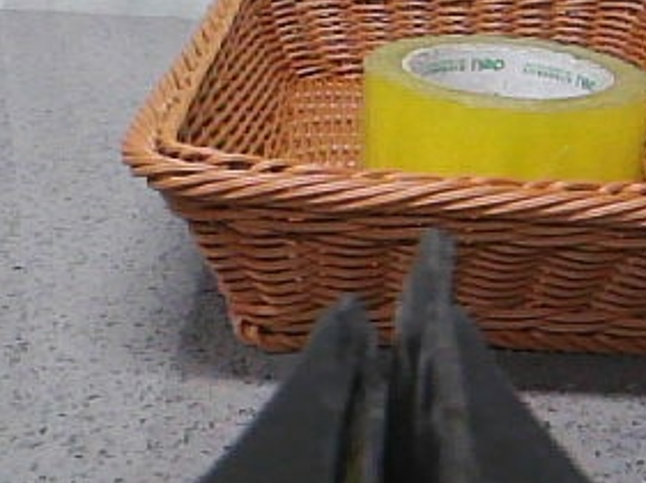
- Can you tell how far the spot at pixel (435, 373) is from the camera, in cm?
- 10.1 centimetres
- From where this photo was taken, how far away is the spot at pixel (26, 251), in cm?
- 41.9 centimetres
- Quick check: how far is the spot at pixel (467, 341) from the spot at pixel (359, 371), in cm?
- 1.1 centimetres
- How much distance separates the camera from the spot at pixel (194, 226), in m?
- 0.320 metres
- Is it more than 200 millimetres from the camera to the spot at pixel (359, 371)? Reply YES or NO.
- NO
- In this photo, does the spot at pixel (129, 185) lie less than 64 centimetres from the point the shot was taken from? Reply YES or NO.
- YES
